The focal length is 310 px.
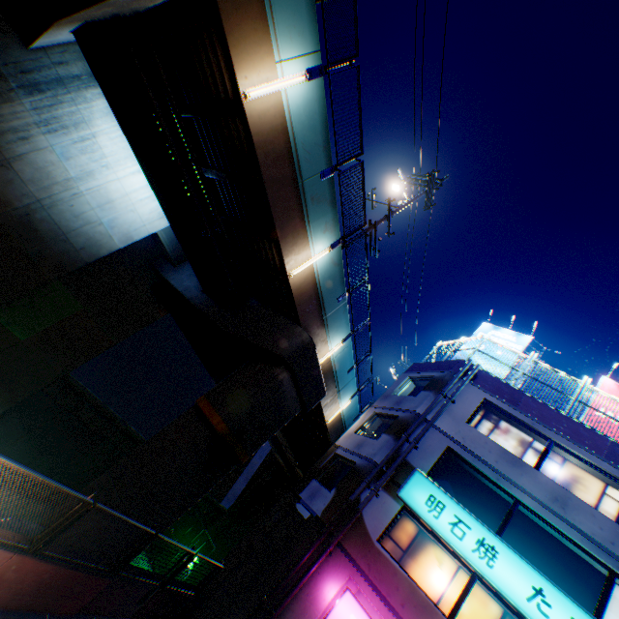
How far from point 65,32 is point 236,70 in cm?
539

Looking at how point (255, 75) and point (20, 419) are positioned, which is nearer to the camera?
point (255, 75)

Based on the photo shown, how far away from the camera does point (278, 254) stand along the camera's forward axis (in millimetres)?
10898

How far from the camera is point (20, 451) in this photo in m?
17.6

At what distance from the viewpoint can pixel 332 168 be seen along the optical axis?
9617 mm

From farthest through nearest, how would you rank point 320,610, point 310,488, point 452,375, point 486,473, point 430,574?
1. point 452,375
2. point 310,488
3. point 486,473
4. point 430,574
5. point 320,610

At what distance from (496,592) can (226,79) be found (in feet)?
53.9

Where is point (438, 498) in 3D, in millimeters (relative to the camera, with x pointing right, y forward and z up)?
(4772, 11438, -6988)

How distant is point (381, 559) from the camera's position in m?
10.5

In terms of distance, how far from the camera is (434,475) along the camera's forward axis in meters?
12.7

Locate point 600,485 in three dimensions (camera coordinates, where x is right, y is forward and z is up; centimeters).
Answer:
(1083, 1153, -654)

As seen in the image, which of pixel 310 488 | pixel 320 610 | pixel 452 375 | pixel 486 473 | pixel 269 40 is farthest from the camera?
pixel 452 375

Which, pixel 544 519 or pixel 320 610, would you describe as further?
pixel 544 519

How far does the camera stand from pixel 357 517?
37.7 ft

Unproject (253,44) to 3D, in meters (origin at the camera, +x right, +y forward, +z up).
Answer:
(-1.21, 6.73, 5.77)

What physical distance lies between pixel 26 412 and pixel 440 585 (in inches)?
838

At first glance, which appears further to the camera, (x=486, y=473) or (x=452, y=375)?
(x=452, y=375)

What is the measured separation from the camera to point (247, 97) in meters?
6.95

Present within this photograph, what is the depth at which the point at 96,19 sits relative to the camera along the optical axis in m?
7.18

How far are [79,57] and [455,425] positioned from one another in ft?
66.9

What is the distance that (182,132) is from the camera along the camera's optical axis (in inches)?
366

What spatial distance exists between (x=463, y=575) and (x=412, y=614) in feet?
7.35

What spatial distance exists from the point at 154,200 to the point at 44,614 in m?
14.4
